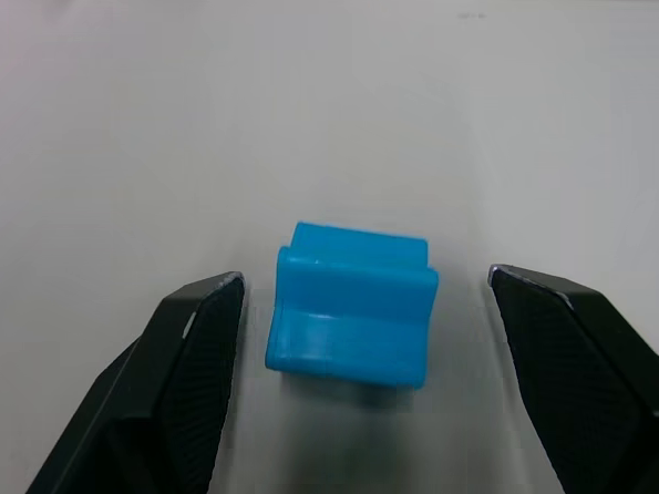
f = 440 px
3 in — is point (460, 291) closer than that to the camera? no
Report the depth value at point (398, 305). 3.3 in, roughly.
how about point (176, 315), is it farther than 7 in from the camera no
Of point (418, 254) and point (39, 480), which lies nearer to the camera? It's point (39, 480).
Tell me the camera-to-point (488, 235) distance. 4.7 in.
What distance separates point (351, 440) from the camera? 3.6 in, roughly.
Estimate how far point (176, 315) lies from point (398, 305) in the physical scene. 1.6 in or so.
